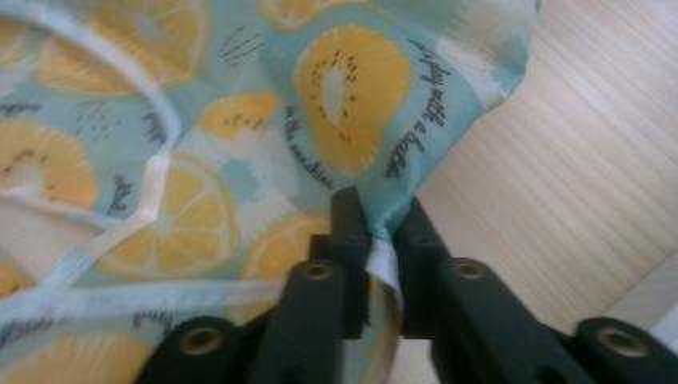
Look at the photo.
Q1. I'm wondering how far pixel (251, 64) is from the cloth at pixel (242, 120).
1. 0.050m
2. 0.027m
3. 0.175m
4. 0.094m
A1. 2. 0.027m

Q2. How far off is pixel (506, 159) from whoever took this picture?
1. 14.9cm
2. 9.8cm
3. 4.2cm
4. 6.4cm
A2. 1. 14.9cm

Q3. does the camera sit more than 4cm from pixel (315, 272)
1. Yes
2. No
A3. 1. Yes

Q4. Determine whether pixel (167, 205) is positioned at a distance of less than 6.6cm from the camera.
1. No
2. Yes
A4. 1. No

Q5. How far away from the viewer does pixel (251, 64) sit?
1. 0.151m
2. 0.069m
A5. 1. 0.151m

